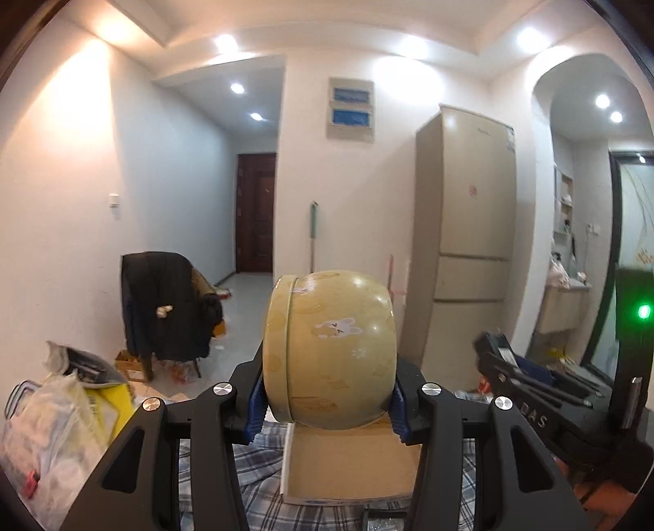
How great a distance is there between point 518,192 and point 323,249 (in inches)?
58.21

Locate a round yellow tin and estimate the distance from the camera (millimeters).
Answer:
(331, 351), 75 millimeters

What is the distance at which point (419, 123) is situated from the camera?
1459 mm

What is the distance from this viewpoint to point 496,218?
3.693 ft

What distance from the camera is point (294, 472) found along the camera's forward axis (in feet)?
0.993

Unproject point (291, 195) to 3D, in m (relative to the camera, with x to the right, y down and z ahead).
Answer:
(-0.231, -0.526, 1.585)

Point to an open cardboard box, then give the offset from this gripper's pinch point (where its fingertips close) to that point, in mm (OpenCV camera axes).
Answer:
[348,466], offset (34, 273, 189)

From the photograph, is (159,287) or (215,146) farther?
(215,146)

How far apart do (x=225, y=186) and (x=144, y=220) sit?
2116mm

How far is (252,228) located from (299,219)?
2.813 metres

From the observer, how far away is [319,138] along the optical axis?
4.910ft

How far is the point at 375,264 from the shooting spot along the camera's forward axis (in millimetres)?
1682

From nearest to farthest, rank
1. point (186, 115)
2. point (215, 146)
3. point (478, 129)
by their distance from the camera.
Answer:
point (478, 129)
point (186, 115)
point (215, 146)

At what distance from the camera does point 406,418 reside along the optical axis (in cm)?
6.5

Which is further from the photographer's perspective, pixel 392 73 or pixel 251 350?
pixel 251 350

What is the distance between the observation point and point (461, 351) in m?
1.323

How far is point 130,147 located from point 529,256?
3052 millimetres

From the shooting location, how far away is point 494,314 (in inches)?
49.80

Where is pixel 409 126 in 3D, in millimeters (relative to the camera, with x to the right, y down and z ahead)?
(576, -1048, 1464)
